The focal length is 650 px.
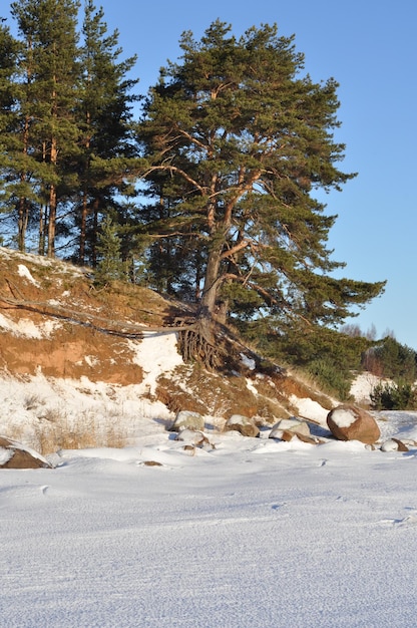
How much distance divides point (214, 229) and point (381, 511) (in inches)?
628

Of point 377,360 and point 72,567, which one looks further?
point 377,360

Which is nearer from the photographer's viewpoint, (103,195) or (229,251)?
(229,251)

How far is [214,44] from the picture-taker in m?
22.0

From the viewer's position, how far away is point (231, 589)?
3170mm

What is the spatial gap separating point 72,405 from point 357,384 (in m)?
20.5

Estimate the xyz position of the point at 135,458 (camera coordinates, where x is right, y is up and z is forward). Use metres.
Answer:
(-1.04, -2.08, 9.32)

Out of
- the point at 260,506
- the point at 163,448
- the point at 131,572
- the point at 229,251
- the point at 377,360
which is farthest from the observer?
the point at 377,360

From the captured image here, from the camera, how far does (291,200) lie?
22.1 meters

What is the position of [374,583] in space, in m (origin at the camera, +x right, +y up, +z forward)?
(0.82, -1.33, 3.22)

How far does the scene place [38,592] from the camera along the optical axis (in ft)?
10.3

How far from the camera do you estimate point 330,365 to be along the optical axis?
96.7 feet

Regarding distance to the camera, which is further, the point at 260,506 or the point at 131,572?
the point at 260,506

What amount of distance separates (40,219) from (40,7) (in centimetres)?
816

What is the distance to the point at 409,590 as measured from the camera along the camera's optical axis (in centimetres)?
308

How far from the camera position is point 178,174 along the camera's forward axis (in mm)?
21953

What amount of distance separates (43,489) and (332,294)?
14.4m

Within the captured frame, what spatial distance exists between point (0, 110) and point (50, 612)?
23.7 meters

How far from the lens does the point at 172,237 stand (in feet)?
72.2

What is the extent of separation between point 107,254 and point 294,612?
18154mm

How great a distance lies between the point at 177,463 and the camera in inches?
373

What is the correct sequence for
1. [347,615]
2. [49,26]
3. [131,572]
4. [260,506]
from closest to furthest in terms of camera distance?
[347,615], [131,572], [260,506], [49,26]

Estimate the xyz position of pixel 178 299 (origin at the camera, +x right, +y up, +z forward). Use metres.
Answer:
(-1.10, 0.54, 24.25)
